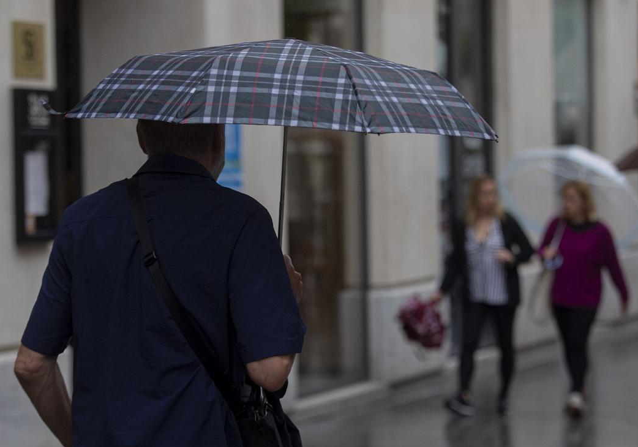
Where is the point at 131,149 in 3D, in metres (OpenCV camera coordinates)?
(-1.30, -0.52, 16.40)

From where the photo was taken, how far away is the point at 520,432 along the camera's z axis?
1683 cm

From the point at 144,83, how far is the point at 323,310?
14.1m

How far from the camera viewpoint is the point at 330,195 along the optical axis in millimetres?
20080

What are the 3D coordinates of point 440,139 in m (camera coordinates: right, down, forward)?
(1.19, -0.82, 23.11)

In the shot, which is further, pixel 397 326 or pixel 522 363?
pixel 522 363

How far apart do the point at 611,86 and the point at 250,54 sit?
24.7 m

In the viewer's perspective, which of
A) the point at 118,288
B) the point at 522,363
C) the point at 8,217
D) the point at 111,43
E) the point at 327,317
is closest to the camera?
the point at 118,288

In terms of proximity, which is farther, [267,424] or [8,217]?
[8,217]

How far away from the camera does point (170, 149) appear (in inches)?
227

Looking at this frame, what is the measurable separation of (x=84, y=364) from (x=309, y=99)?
0.89 meters

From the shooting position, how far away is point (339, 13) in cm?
2032

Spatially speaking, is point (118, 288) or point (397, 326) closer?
point (118, 288)

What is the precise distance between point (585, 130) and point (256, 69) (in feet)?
79.9

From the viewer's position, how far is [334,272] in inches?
798

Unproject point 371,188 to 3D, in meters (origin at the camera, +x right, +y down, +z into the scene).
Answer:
(0.46, -0.31, 20.53)

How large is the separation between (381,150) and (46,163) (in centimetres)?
703

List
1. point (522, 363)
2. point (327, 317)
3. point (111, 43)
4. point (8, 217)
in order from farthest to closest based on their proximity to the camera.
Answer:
point (522, 363), point (327, 317), point (111, 43), point (8, 217)

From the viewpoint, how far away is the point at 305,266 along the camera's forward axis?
773 inches

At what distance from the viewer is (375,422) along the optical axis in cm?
1787

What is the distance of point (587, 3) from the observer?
30.1 m

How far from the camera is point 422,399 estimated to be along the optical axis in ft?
65.1

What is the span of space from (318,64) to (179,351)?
107 centimetres
